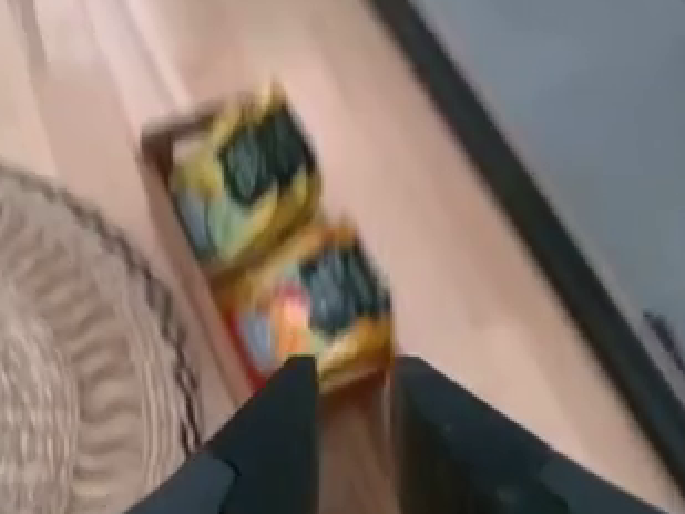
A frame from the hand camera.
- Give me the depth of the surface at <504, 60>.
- 156.1 cm
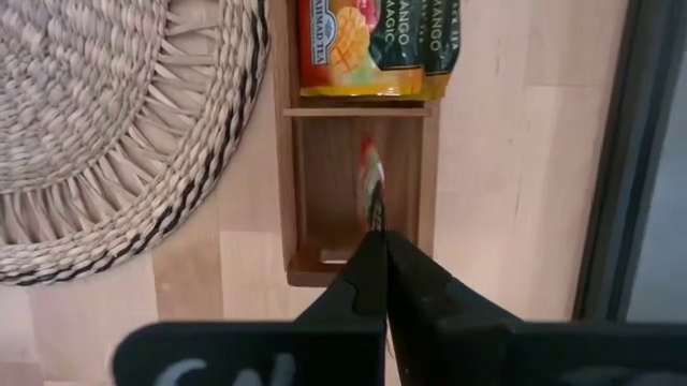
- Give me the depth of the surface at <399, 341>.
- 7.8 cm
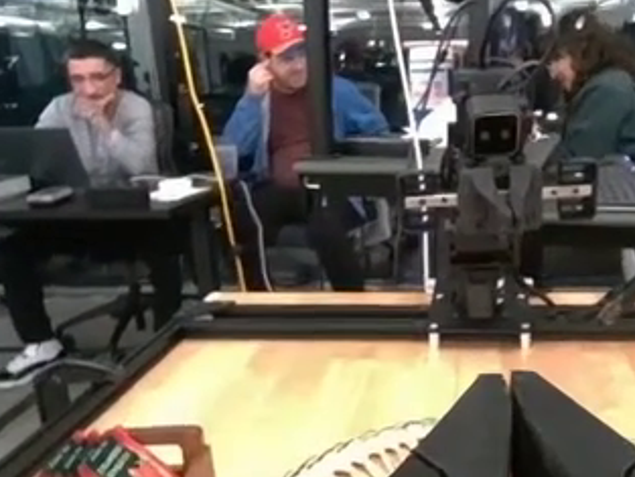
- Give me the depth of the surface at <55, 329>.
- 317.9 cm
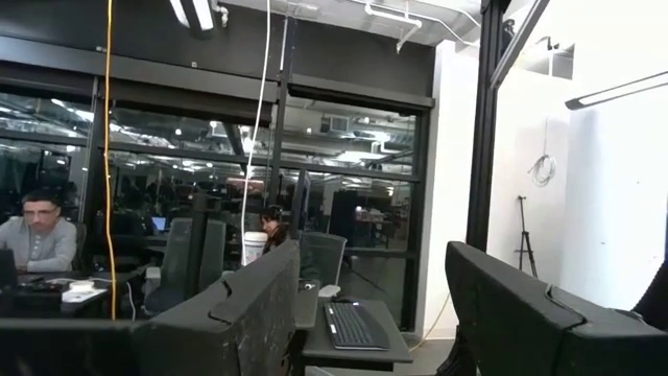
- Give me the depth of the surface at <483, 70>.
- 74.3 cm
